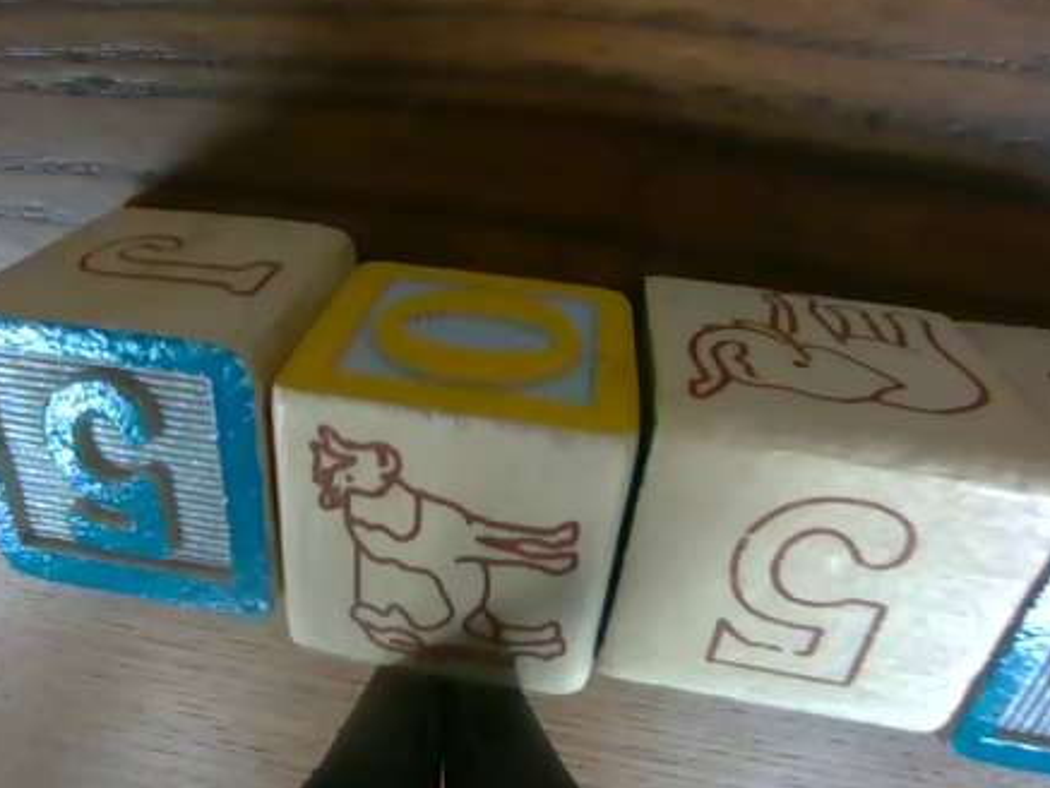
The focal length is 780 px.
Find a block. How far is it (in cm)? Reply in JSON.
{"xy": [114, 349], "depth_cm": 6.4}
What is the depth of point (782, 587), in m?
0.061
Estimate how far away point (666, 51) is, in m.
0.074
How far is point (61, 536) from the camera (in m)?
0.075
